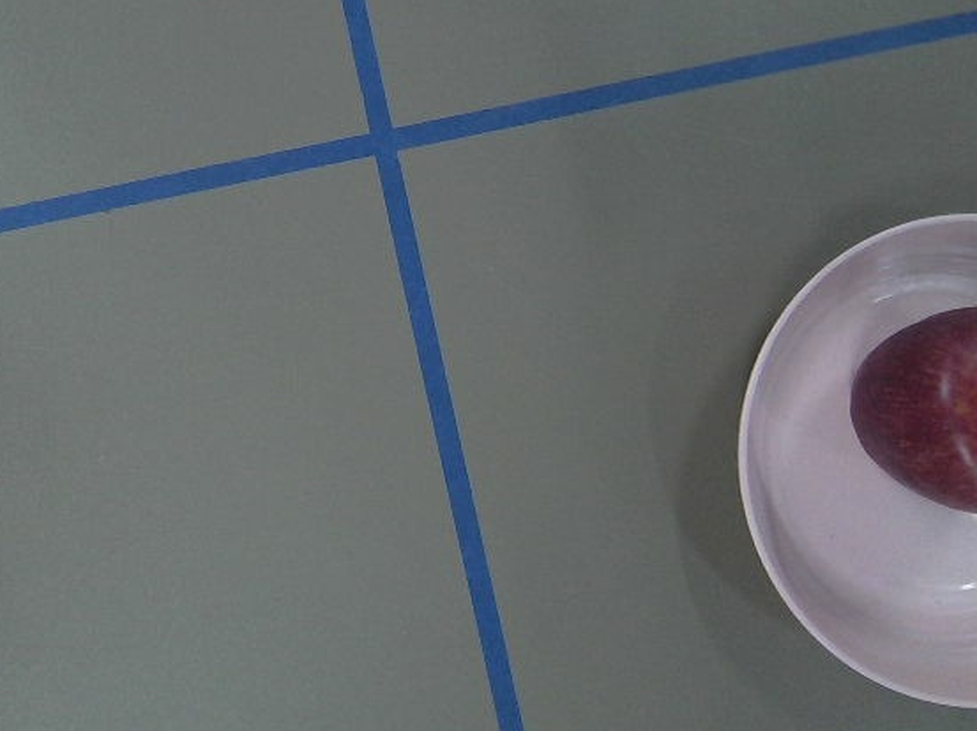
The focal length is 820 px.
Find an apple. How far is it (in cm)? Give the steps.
Location: (916, 384)
Endpoints: (913, 325), (913, 488)
Size in the image = 488 - 325 = 163 px
True size ~ 6.2 cm
Depth = focal length * true size / size in the image = 820 * 6.2 / 163 = 31.2 cm
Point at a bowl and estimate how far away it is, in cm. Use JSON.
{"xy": [873, 562], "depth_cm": 34.8}
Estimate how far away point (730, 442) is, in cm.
35.5
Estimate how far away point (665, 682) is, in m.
0.350
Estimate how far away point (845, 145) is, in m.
0.362
